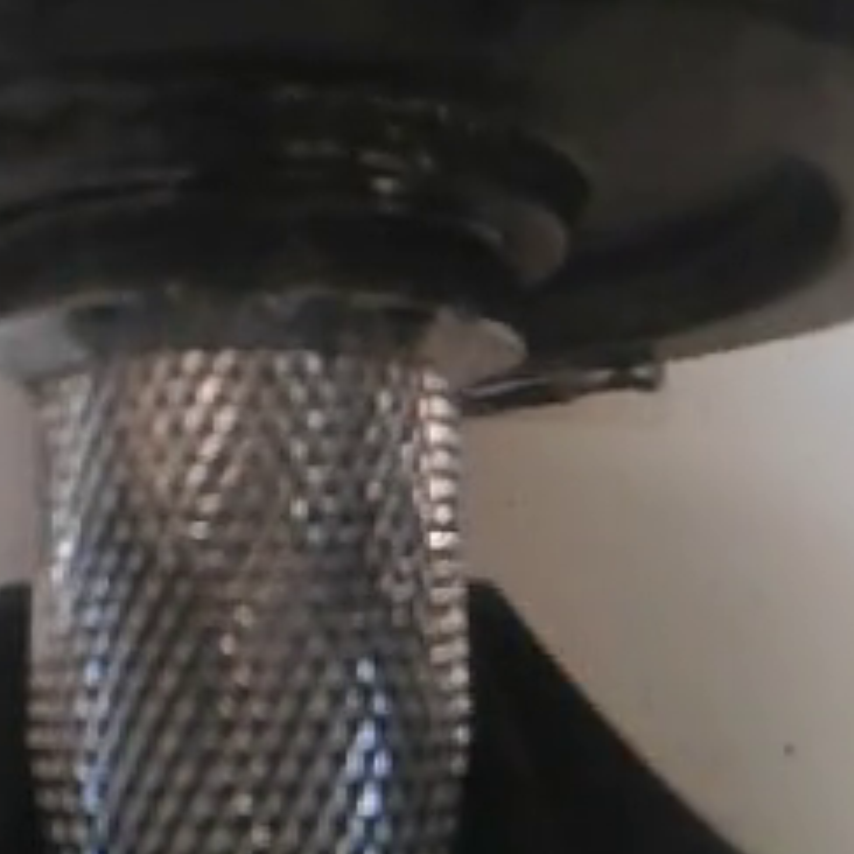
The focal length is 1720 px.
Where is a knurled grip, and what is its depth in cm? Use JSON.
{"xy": [250, 701], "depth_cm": 8.0}
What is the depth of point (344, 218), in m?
0.074
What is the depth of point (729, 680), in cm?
14.4
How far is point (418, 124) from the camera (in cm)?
6.9
